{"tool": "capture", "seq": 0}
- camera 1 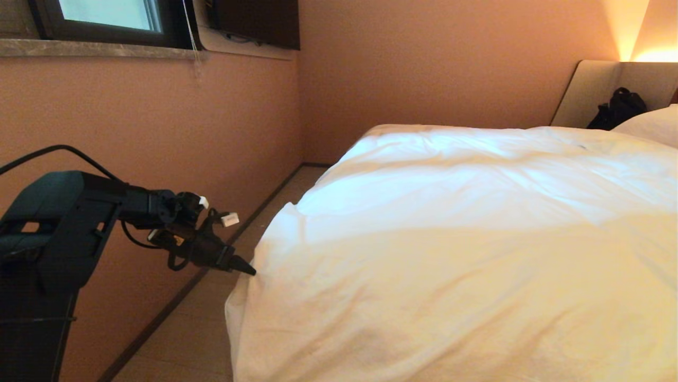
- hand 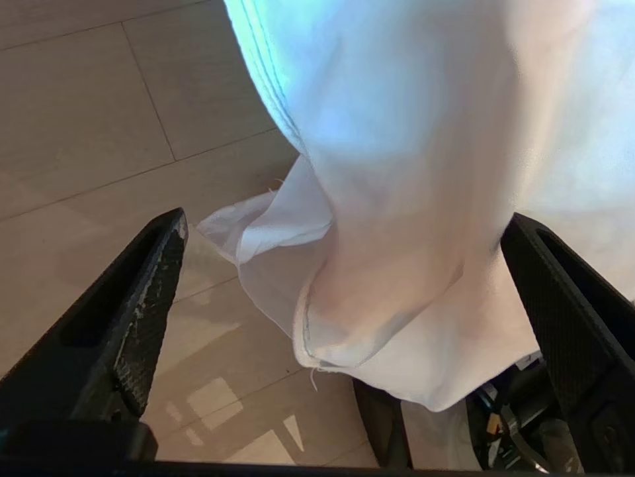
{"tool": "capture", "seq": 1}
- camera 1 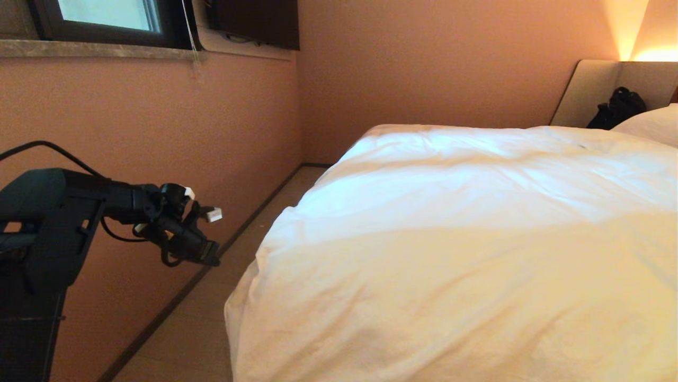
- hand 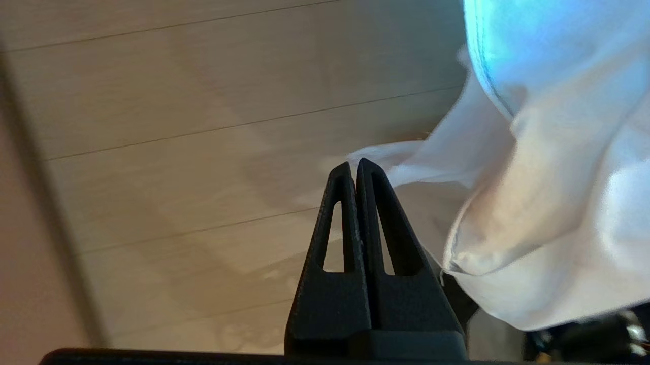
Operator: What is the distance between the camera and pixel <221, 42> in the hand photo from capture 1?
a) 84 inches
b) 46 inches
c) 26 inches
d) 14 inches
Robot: c) 26 inches
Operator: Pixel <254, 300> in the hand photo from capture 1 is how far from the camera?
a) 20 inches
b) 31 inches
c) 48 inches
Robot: b) 31 inches
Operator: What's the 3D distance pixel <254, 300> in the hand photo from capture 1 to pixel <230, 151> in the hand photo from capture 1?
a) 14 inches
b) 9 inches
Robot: a) 14 inches
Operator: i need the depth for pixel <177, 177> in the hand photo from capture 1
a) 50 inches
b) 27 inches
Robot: b) 27 inches
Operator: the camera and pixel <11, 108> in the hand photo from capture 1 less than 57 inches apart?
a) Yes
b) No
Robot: a) Yes
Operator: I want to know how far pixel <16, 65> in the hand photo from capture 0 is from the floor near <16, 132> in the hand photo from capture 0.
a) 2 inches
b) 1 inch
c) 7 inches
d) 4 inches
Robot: d) 4 inches
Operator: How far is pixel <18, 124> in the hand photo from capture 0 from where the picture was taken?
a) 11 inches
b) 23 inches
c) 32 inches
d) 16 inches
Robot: b) 23 inches
